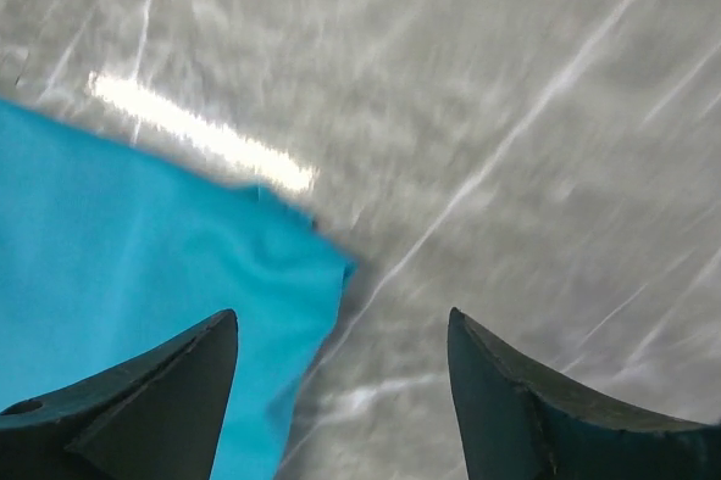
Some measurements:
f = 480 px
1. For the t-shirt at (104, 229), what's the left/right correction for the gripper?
122 mm to the left, roughly.
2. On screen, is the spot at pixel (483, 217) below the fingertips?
No.
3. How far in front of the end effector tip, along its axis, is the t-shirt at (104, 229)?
83 mm ahead.
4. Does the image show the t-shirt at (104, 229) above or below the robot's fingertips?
In the image, the t-shirt at (104, 229) is above the robot's fingertips.
